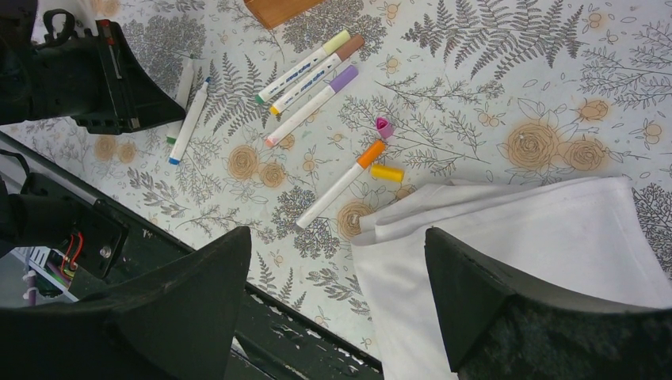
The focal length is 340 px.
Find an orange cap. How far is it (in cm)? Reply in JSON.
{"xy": [367, 157], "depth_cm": 33.4}
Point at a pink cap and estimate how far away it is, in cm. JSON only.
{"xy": [383, 126], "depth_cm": 31.7}
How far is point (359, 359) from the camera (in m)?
0.32
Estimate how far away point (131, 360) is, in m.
0.07
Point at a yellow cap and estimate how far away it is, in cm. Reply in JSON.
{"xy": [381, 172], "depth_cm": 32.7}
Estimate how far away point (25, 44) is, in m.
0.23
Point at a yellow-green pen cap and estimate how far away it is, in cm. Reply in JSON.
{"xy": [341, 37], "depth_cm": 35.8}
